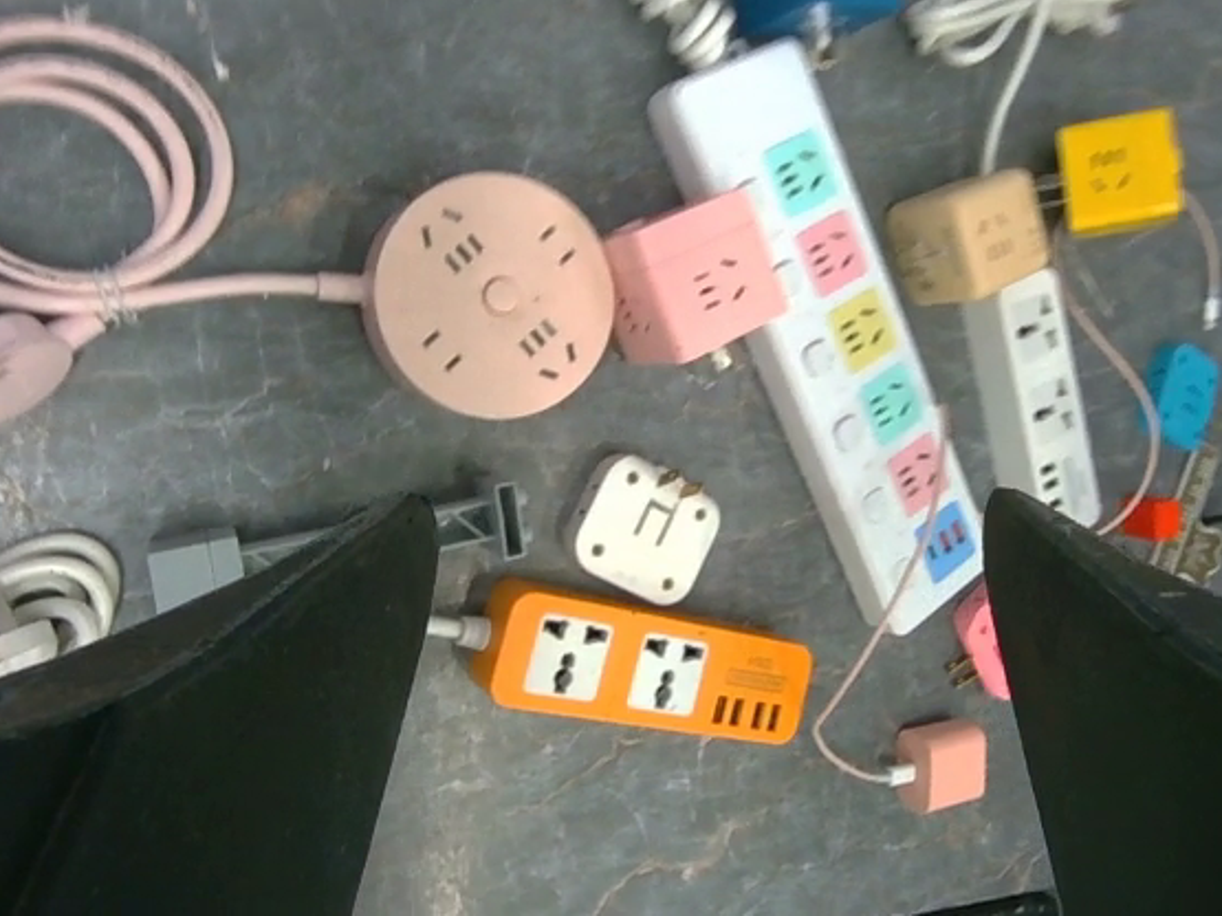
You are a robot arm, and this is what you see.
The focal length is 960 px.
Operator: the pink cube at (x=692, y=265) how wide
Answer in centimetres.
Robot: 7.0 centimetres
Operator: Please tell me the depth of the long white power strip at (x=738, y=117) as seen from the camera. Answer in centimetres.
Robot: 44.0 centimetres
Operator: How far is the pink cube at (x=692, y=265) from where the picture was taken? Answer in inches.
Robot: 15.6 inches
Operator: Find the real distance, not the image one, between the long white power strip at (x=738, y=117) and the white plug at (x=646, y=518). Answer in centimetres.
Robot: 18.9 centimetres
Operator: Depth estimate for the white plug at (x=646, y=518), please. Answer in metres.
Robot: 0.437 metres
